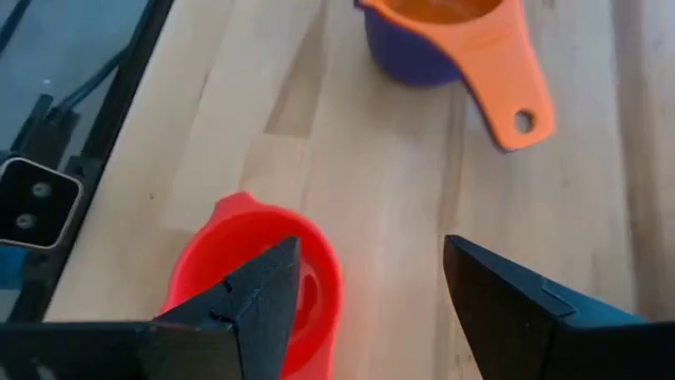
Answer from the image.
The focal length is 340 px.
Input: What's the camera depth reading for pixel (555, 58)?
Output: 21.8 cm
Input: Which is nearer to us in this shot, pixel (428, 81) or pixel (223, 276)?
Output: pixel (223, 276)
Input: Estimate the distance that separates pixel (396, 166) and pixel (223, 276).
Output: 11.4 cm
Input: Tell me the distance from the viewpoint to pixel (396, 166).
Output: 20.6 cm
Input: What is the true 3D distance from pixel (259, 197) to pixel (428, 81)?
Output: 12.6 cm
